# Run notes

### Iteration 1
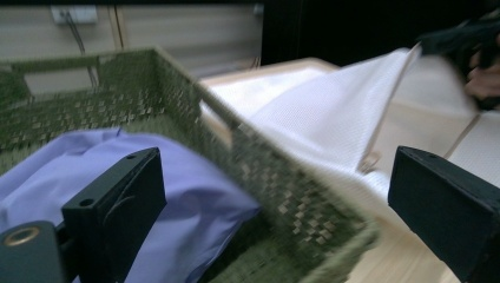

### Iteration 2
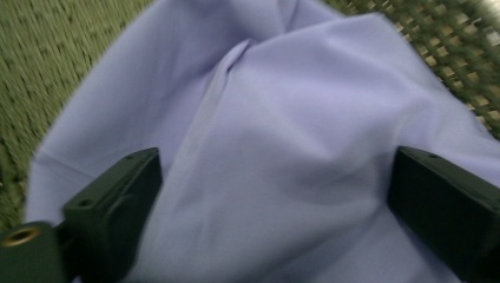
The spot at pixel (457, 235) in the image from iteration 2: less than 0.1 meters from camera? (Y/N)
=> Y.
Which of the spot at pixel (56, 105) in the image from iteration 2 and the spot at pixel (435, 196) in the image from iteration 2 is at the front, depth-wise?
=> spot at pixel (435, 196) in the image from iteration 2
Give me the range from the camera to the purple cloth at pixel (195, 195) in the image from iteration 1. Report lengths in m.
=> 0.204
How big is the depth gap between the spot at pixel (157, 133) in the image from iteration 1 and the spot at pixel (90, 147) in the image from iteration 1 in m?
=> 0.151
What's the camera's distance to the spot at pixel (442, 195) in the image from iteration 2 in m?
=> 0.069
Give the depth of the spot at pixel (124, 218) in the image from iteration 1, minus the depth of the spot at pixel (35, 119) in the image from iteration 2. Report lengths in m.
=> -0.079
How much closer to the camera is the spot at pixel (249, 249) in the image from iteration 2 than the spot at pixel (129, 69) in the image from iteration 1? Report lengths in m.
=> 0.296
